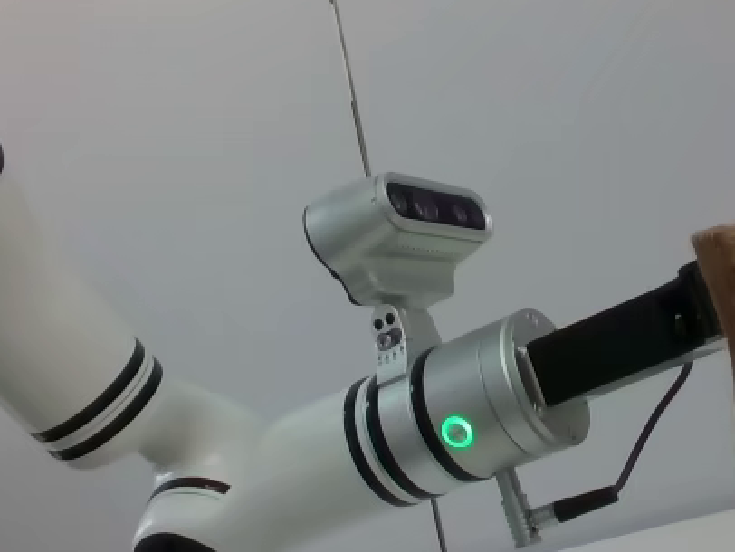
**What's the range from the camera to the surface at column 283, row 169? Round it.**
80 cm

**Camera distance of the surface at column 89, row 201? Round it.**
80 cm

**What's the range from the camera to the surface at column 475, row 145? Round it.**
81 cm

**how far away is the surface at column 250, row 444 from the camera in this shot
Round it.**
52 cm

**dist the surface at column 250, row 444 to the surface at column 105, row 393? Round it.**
7 cm

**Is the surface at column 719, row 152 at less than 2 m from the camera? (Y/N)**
Y

